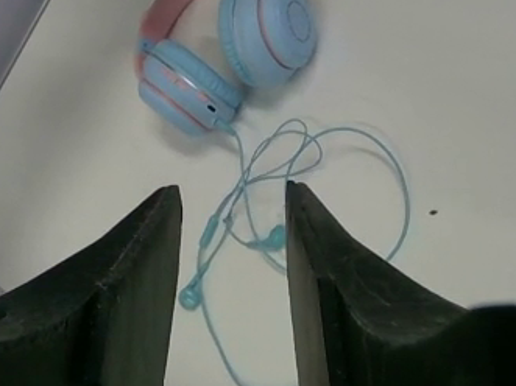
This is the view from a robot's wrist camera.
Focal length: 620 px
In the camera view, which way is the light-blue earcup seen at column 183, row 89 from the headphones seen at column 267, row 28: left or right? left
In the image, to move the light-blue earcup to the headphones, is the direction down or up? up
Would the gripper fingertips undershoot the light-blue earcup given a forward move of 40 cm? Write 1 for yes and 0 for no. 0
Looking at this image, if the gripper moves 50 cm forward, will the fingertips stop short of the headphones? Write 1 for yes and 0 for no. 0
